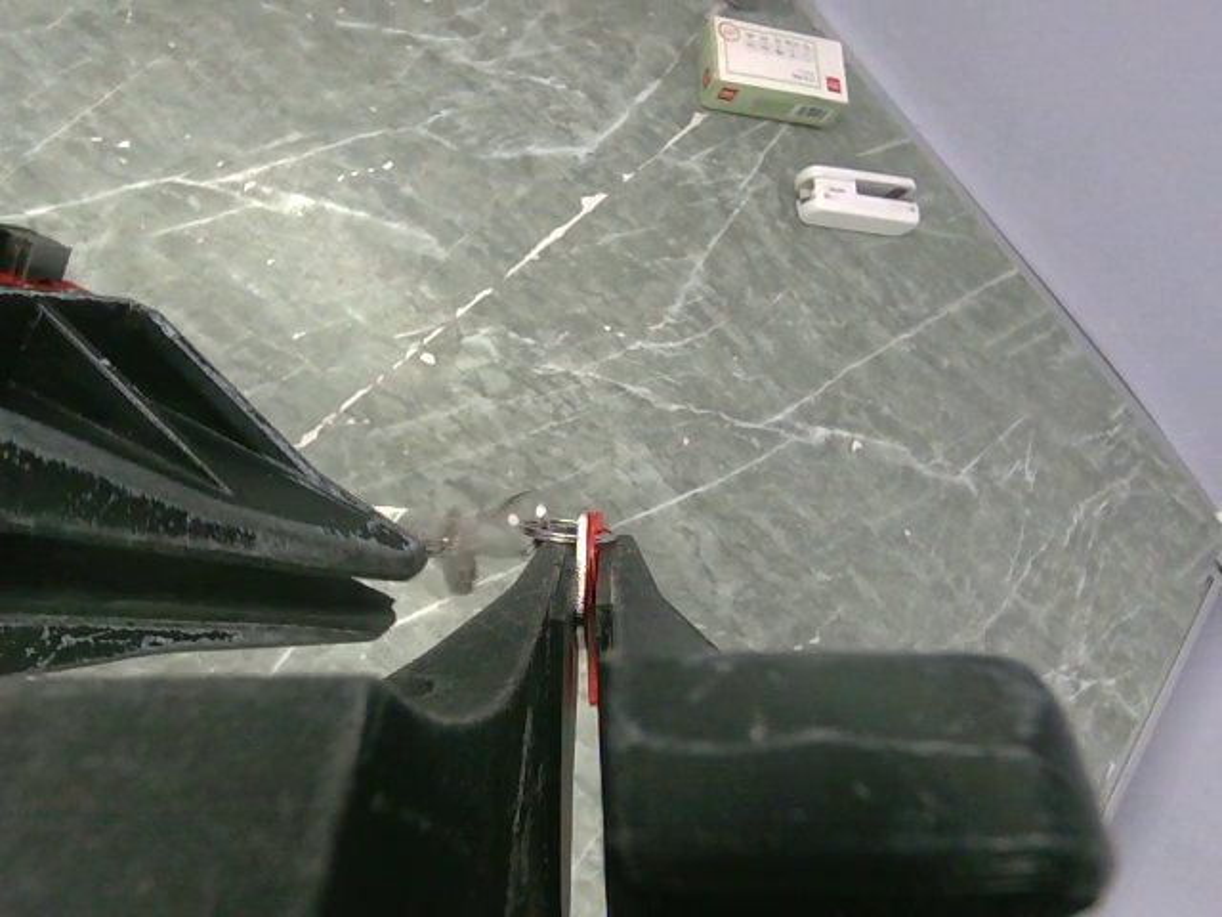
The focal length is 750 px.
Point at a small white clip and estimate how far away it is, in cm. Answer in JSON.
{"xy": [837, 199], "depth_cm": 56.5}
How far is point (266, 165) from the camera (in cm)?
44.9
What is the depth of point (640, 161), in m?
0.541
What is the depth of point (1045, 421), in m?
0.637
